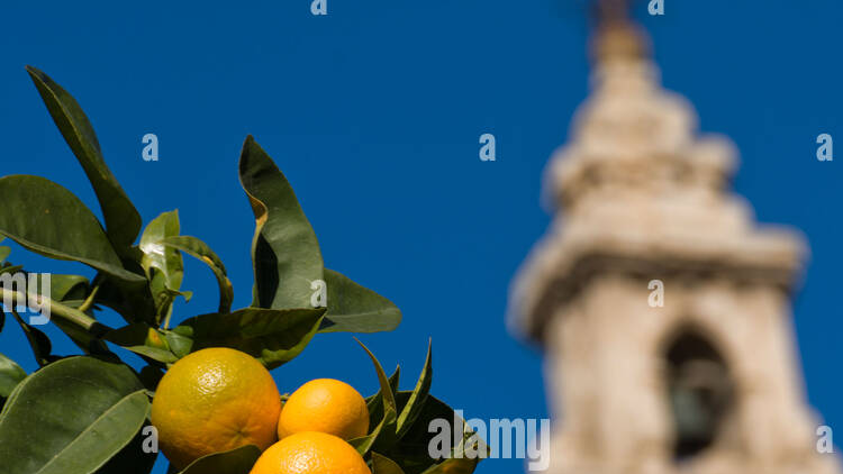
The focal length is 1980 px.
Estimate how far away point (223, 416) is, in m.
2.36
